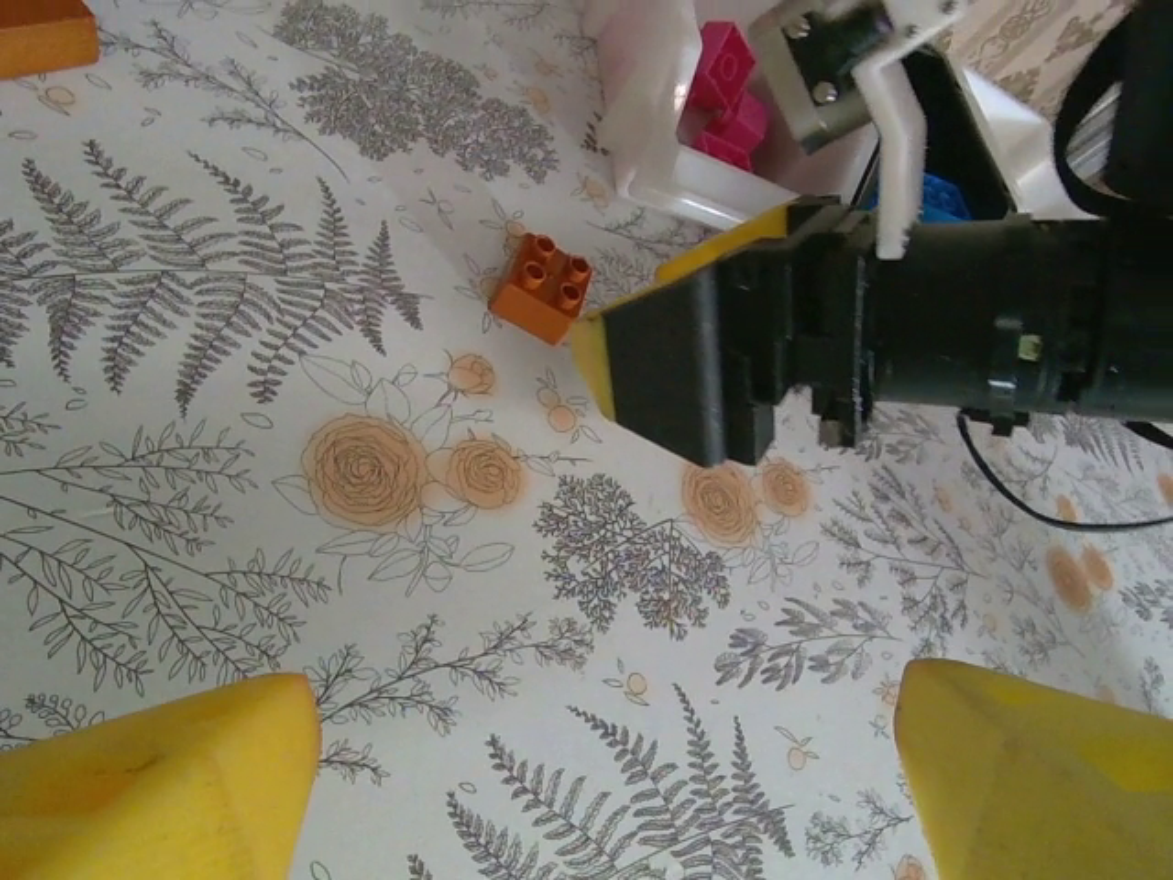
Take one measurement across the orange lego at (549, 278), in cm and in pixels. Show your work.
Real span ≈ 3.6 cm
Edge pixels: (523, 328), (564, 252)
Apparent span = √((564 - 523)² + (328 - 252)²) = 86 px
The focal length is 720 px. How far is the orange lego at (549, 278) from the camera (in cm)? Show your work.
Distance from the camera = focal length · real span / apparent span = 720 · 3.6 / 86 = 30.1 cm
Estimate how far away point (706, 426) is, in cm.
20.9
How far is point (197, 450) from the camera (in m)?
0.208
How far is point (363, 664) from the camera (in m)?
0.206
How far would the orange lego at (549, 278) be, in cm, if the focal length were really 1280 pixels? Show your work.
Distance from the camera = focal length · real span / apparent span = 1280 · 3.6 / 86 = 53.6 cm
